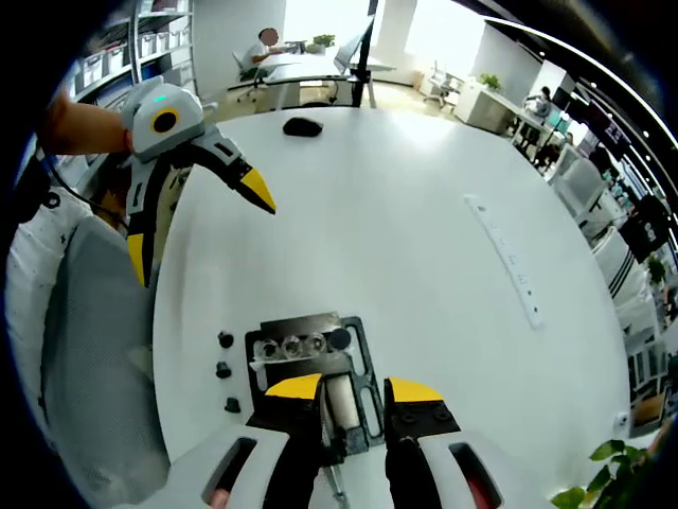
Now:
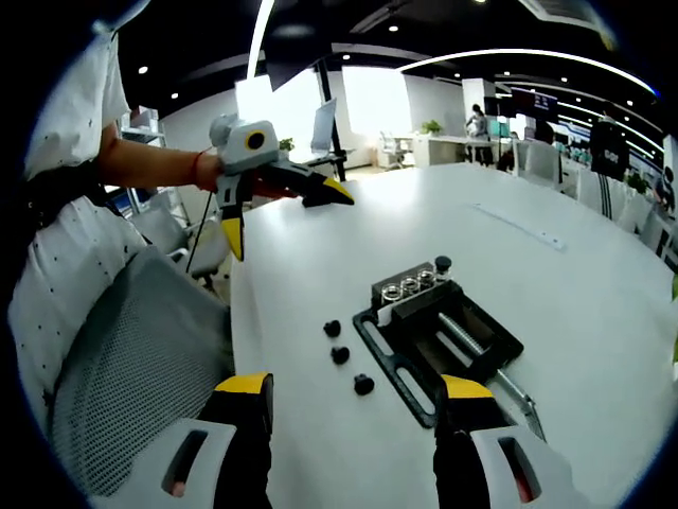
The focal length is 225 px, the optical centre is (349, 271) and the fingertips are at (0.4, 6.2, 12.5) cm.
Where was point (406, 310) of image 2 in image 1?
[280, 372]
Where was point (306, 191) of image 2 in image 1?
[227, 180]
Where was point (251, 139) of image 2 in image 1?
[159, 121]
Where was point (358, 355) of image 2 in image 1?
[238, 377]
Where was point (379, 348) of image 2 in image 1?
[257, 380]
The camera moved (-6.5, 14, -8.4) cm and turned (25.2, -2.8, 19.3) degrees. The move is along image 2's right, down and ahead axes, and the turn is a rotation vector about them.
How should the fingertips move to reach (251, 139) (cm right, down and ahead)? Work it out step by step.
In image 1: (159, 121)
Lens distortion: noticeable, but triangulation still works here
Without the rotation = (159, 121) rotated by (-25.2, 2.8, -19.3) degrees = (178, 294)
Parallax in y = 294 - 139 = 155 px
Pixels from centre = 294 - 271 = 23 px
Depth = (focal length * move down - pixels from centre * move ahead) / parallax = (225 * 14 - 23 * (-8.4)) / 155 = (3150 - (-193.2)) / 155 = 3343.2 / 155 = 21.6 cm
Right of the camera ~ -11.7 cm
Down from the camera ~ -15.7 cm
Offset = (right, down, depth) - fingertips = (-11.7, -15.7, 21.6) - (0.4, 6.2, 12.5) = (-12.1, -21.9, 9.1) cm
Is that point where the fingertips would close? no
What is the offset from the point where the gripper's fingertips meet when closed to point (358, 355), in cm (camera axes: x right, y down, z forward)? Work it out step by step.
In image 1: (238, 377)
Lens distortion: too large to triangulate
Estimated depth ~ 22.0 cm
Right of the camera ~ 0.9 cm
Down from the camera ~ 8.7 cm
Offset = (right, down, depth) - fingertips = (0.9, 8.7, 22.0) - (0.4, 6.2, 12.5) = (0.5, 2.5, 9.5) cm
Is that point where the fingertips would close? no
